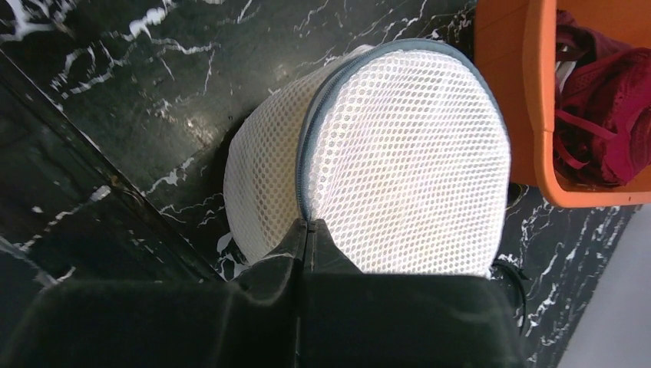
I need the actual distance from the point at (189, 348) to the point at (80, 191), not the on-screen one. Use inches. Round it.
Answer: 10 inches
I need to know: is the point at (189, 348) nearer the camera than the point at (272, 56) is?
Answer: Yes
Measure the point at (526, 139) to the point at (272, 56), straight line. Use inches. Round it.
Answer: 10 inches
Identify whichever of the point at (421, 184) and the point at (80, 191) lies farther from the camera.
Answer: The point at (80, 191)
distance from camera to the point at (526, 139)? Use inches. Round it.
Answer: 13 inches
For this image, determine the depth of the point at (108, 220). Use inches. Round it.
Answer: 9 inches
